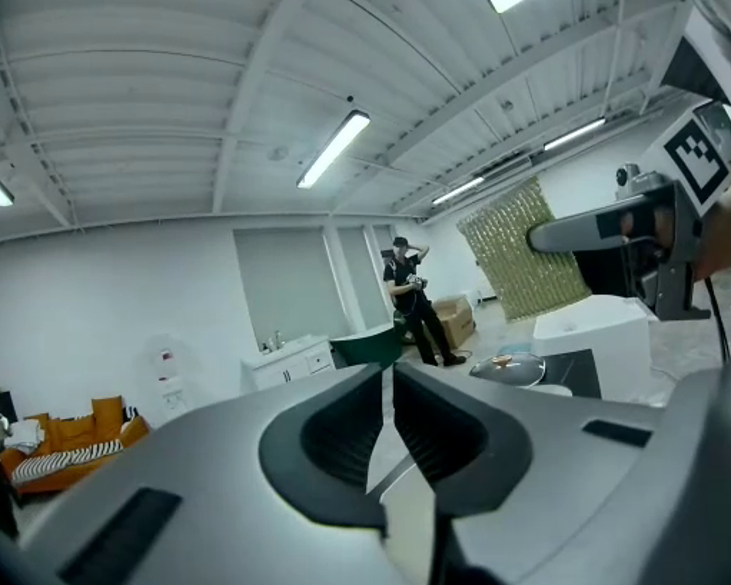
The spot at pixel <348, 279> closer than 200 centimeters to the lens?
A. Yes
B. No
B
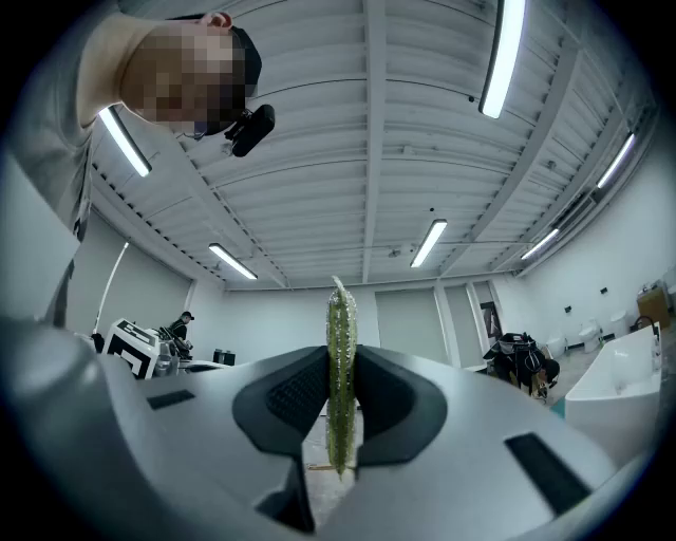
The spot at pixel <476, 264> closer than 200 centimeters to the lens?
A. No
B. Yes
A
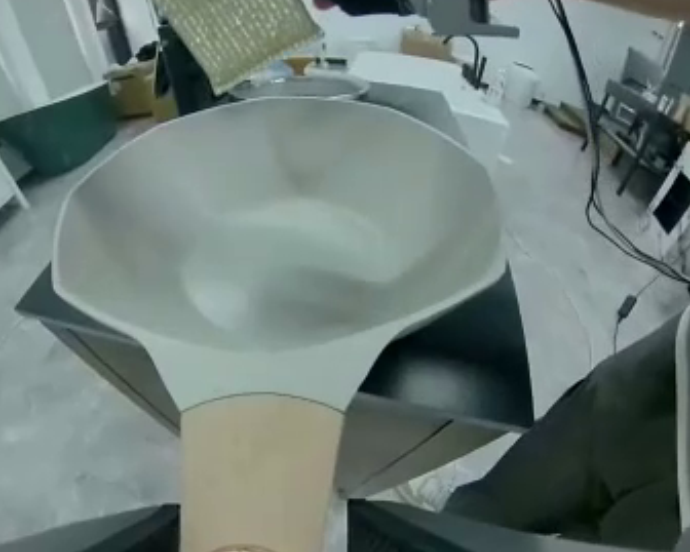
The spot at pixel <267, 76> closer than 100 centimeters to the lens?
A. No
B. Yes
B
